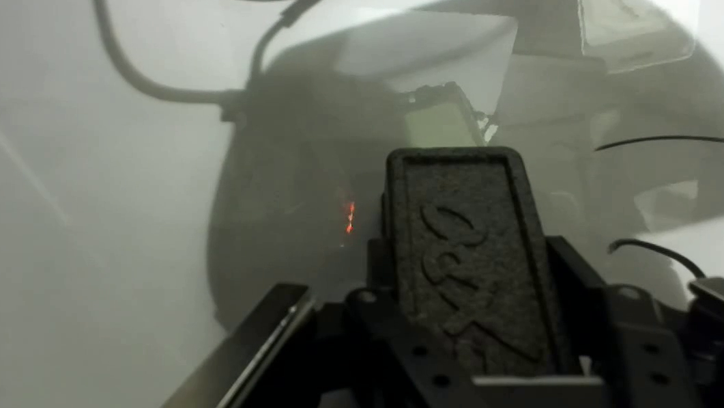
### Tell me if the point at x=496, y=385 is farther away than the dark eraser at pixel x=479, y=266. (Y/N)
N

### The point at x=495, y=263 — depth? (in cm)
~15.1 cm

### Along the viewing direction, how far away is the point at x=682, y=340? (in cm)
~11.3 cm

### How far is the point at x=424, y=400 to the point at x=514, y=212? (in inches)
~3.8 in

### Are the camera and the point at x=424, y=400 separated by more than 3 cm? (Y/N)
Y

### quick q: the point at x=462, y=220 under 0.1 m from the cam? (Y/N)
N

